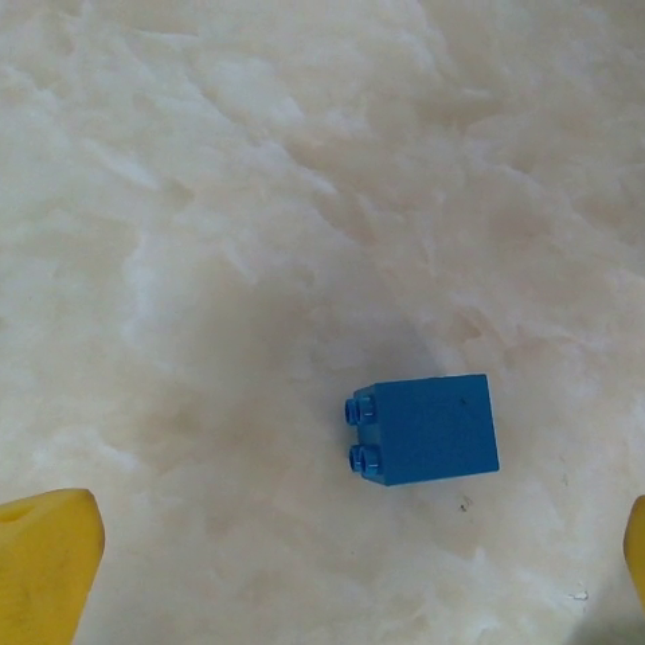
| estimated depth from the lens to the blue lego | 0.166 m |
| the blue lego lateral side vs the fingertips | right |
